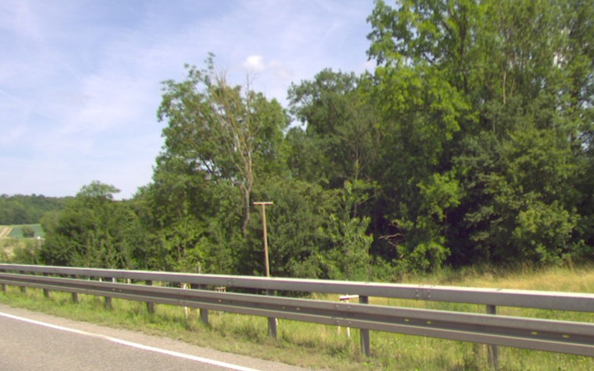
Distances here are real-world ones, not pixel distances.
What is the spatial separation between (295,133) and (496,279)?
30.2 metres

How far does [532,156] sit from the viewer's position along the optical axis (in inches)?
1205

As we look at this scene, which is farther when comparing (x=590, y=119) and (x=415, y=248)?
(x=590, y=119)

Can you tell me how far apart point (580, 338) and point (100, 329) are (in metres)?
12.6

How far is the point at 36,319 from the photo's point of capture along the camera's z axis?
13.6 m

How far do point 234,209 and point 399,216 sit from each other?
40.6ft

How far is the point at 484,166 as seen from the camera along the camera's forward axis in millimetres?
36002

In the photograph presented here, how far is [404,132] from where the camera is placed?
5319 cm

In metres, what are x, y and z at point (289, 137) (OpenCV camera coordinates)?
(-0.56, -5.06, 67.34)

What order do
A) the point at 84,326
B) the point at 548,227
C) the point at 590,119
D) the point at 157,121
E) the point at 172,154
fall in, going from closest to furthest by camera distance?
1. the point at 84,326
2. the point at 548,227
3. the point at 590,119
4. the point at 172,154
5. the point at 157,121

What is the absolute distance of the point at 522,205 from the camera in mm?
31416

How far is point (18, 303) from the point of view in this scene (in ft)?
55.6

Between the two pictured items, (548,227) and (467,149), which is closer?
(548,227)

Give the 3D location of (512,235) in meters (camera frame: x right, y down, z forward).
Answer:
(11.90, 2.67, 32.47)

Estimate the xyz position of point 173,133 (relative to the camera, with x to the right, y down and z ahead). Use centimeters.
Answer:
(-980, -402, 5205)

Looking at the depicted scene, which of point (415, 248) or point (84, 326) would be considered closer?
point (84, 326)

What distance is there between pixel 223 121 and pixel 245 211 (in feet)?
22.7

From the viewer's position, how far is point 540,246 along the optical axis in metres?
29.9

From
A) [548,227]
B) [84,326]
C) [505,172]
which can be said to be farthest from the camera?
[505,172]

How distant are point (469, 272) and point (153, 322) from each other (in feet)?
89.7

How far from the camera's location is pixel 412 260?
126 feet

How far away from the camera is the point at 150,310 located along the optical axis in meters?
12.4

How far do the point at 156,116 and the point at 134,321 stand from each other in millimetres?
41657
